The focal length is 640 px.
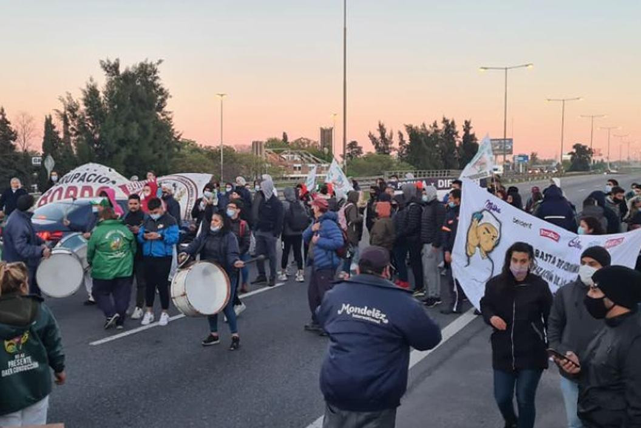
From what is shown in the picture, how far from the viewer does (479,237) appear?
291 inches

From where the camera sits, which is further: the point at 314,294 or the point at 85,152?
the point at 85,152

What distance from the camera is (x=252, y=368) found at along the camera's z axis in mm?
6852

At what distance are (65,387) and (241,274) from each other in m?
4.92

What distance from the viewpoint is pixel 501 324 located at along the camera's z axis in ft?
14.9

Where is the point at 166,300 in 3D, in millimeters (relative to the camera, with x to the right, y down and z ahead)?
(-2085, 1168, 8641)

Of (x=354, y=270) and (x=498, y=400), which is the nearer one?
(x=498, y=400)

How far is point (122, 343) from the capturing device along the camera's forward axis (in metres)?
7.82

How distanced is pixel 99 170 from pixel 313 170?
7.30m

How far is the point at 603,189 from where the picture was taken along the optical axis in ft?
167

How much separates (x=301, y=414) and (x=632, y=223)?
18.6 ft

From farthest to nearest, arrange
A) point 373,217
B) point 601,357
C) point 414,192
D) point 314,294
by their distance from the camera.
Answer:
point 373,217, point 414,192, point 314,294, point 601,357

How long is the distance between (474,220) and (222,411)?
3616mm

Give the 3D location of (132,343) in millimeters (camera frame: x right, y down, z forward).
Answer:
(-2317, 1590, 7840)

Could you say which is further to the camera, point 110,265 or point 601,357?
point 110,265

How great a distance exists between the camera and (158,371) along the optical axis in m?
6.78

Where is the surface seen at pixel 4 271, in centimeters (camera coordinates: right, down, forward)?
(-190, 35, 384)

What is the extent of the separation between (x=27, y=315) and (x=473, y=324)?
6.40 meters

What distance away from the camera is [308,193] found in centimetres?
1708

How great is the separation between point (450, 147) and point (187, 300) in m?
69.0

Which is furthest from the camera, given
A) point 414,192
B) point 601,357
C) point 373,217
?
point 373,217

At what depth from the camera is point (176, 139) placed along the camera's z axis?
2037 inches

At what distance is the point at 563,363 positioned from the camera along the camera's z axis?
11.5ft
